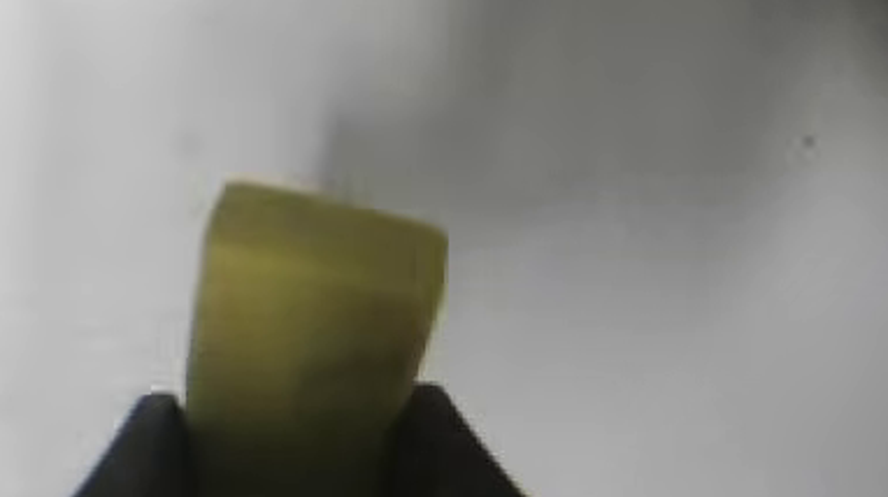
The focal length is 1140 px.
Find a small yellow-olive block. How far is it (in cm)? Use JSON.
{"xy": [314, 354], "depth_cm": 10.7}
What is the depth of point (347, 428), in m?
0.111
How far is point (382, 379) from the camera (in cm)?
10.8
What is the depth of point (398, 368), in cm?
10.7
